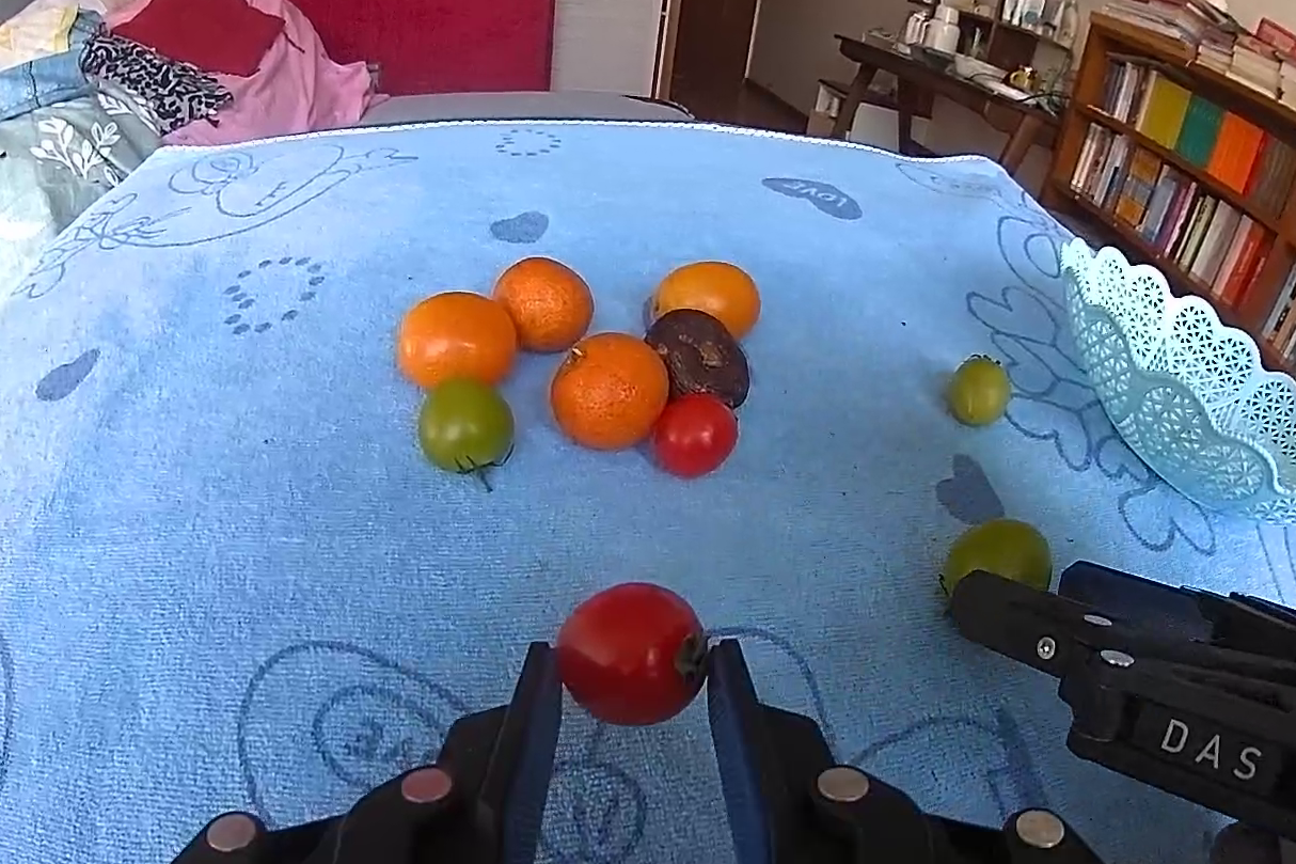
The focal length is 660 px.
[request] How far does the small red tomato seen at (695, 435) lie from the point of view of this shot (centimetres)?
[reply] 20.1 centimetres
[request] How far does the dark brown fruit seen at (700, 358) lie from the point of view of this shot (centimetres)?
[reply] 22.4 centimetres
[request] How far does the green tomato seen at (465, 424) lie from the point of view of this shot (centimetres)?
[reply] 18.9 centimetres
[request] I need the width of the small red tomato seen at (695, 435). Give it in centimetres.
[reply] 2.5 centimetres
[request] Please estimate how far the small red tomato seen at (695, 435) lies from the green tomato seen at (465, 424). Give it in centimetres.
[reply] 7.0 centimetres
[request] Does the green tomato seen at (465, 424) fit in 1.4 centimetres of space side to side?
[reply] no
